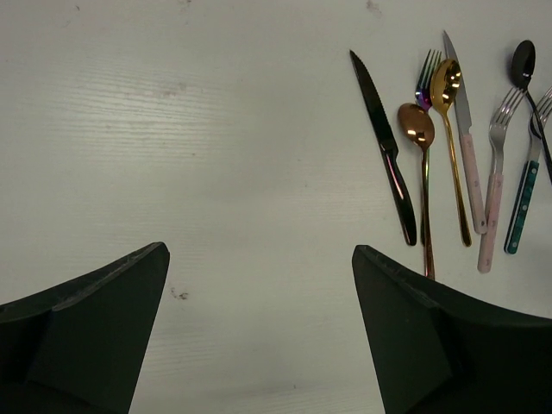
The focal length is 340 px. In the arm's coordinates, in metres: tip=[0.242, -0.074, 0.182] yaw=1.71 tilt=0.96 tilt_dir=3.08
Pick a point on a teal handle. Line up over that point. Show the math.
Teal handle: at (531, 166)
Where the gripper would land: (217, 239)
Offset right in the picture ≈ 0.367 m
Offset up in the picture ≈ 0.085 m
Picture right, in the arm's axes = (cos(yaw), sin(yaw)) = (cos(1.71), sin(1.71)) = (-0.139, 0.990)
Picture up, in the arm's axes = (-sin(yaw), cos(yaw)) = (-0.990, -0.139)
Move = offset right · picture right + offset up · picture up = 0.367 · (-0.139, 0.990) + 0.085 · (-0.990, -0.139) = (-0.135, 0.352) m
New position = tip + move = (0.242, -0.074) + (-0.135, 0.352) = (0.107, 0.278) m
Length of the move = √((-0.135)² + 0.352²) = 0.377 m
Lined up before moving (within 0.02 m)? 0.377 ≥ 0.02, so no
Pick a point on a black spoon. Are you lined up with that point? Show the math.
Black spoon: at (522, 68)
Where the gripper would land: (217, 239)
Offset right in the picture ≈ 0.345 m
Offset up in the picture ≈ 0.195 m
Picture right, in the arm's axes = (cos(yaw), sin(yaw)) = (cos(1.71), sin(1.71)) = (-0.139, 0.990)
Picture up, in the arm's axes = (-sin(yaw), cos(yaw)) = (-0.990, -0.139)
Move = offset right · picture right + offset up · picture up = 0.345 · (-0.139, 0.990) + 0.195 · (-0.990, -0.139) = (-0.241, 0.314) m
New position = tip + move = (0.242, -0.074) + (-0.241, 0.314) = (0.001, 0.240) m
Length of the move = √((-0.241)² + 0.314²) = 0.396 m
Lined up (within 0.02 m)? 0.396 ≥ 0.02, so no
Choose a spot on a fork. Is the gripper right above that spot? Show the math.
Fork: at (501, 120)
Where the gripper would land: (217, 239)
Offset right in the picture ≈ 0.331 m
Offset up in the picture ≈ 0.138 m
Picture right, in the arm's axes = (cos(yaw), sin(yaw)) = (cos(1.71), sin(1.71)) = (-0.139, 0.990)
Picture up, in the arm's axes = (-sin(yaw), cos(yaw)) = (-0.990, -0.139)
Move = offset right · picture right + offset up · picture up = 0.331 · (-0.139, 0.990) + 0.138 · (-0.990, -0.139) = (-0.183, 0.309) m
New position = tip + move = (0.242, -0.074) + (-0.183, 0.309) = (0.059, 0.235) m
Length of the move = √((-0.183)² + 0.309²) = 0.359 m
Lined up (within 0.02 m)? 0.359 ≥ 0.02, so no
